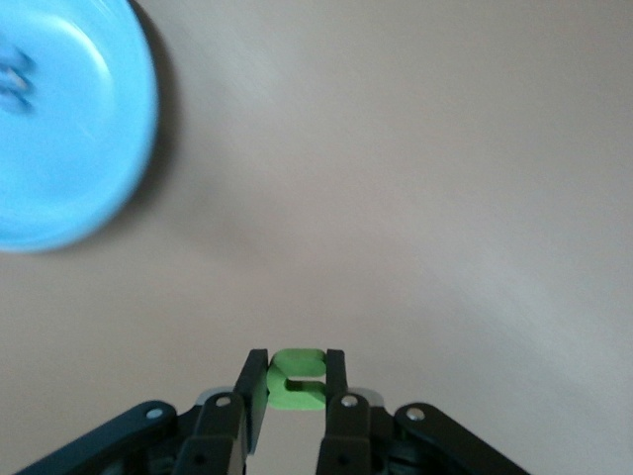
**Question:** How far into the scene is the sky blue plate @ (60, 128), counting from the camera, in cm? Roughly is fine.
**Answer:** Around 25 cm.

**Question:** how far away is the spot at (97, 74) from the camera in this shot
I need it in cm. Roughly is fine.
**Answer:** Around 24 cm.

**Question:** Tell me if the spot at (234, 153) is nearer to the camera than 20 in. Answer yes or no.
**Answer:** Yes.

